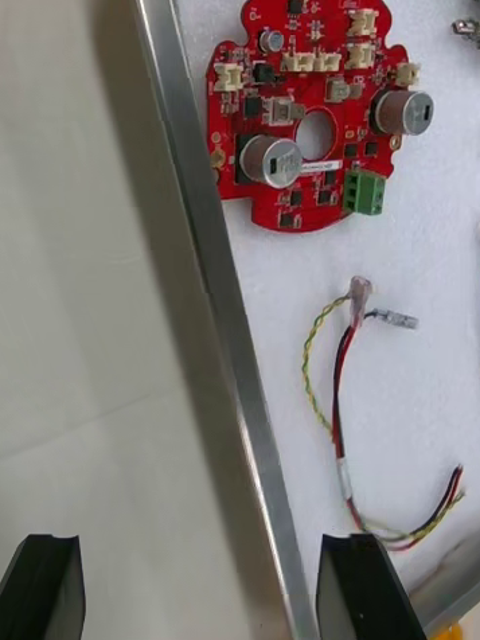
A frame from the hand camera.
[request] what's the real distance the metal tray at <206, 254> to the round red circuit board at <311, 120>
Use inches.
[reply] 3.1 in
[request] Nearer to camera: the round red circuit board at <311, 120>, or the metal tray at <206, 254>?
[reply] the metal tray
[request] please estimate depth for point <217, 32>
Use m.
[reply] 0.180 m
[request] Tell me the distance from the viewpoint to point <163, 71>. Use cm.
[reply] 14.8 cm
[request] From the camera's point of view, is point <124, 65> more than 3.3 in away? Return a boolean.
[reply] true
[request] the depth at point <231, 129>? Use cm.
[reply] 18.1 cm
